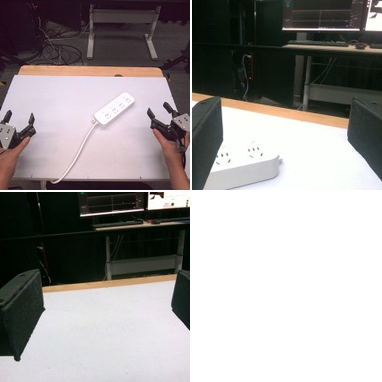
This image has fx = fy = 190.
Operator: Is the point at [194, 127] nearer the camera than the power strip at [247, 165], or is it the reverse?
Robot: The point at [194, 127].
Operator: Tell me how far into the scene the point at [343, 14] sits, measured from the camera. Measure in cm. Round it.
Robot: Approx. 159 cm.
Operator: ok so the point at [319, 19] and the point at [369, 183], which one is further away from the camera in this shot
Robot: The point at [319, 19].
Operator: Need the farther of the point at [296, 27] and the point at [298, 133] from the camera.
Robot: The point at [296, 27].
